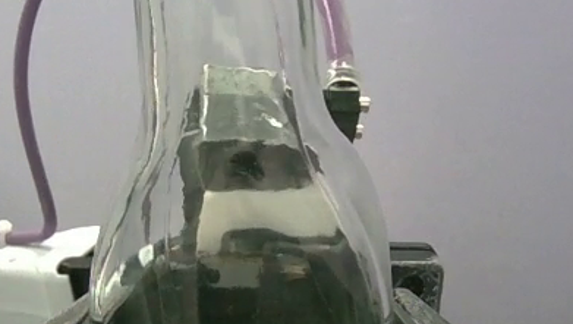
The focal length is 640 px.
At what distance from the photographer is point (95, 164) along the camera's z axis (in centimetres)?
68.4

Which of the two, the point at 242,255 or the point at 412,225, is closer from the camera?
the point at 242,255

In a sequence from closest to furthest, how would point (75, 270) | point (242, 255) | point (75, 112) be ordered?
point (242, 255) → point (75, 270) → point (75, 112)

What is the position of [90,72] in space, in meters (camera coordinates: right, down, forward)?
(-0.203, -0.091, 0.667)

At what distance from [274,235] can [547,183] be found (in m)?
0.744

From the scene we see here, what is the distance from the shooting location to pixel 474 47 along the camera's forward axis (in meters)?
0.730

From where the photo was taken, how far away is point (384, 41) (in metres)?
0.709

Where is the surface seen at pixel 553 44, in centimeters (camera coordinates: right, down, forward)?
(30.7, -13.4, 74.8)

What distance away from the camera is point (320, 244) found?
0.114 meters

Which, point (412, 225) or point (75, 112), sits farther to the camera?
point (412, 225)

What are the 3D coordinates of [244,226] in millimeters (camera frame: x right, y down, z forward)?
(-8, 12, 113)

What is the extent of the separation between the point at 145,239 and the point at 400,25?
0.633 m

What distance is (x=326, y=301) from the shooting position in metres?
0.114

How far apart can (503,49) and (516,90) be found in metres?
0.051

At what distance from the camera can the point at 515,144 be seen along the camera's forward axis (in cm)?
76.4

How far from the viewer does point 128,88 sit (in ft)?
2.223

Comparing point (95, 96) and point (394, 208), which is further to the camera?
point (394, 208)

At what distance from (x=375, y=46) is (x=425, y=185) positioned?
6.81 inches

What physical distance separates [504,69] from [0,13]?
0.546 m

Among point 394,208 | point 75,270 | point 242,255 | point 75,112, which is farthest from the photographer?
point 394,208

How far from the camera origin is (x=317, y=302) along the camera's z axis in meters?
0.114

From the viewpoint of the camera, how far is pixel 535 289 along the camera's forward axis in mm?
811
